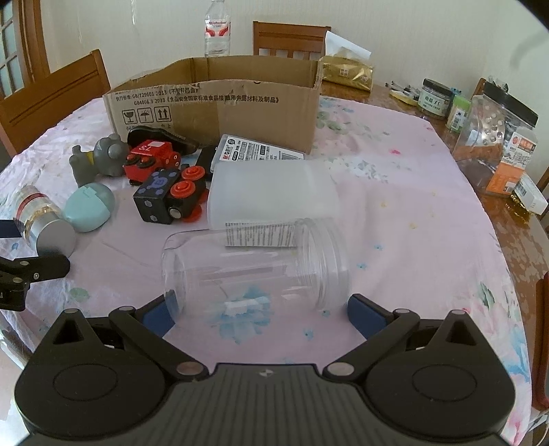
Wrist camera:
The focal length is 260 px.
From the camera, how far is pixel <118, 184> in centimeters? Roughly is fine. Format: JSON
Answer: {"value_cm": 23}
Checking: how far is the bench near <412, 220> from my camera right now in centimeters? Roughly is fine. Format: JSON
Answer: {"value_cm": 20}
what depth is the cardboard box near <220, 103> at
Answer in centimeters. Roughly is fine. Format: JSON
Answer: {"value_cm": 22}
What's the distance from my viewpoint to pixel <298, 145> in centimeters? Roughly is fine. Format: JSON
Answer: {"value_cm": 25}
distance from camera to pixel <237, 139> in centimeters? Roughly is fine. Format: JSON
Answer: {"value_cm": 23}
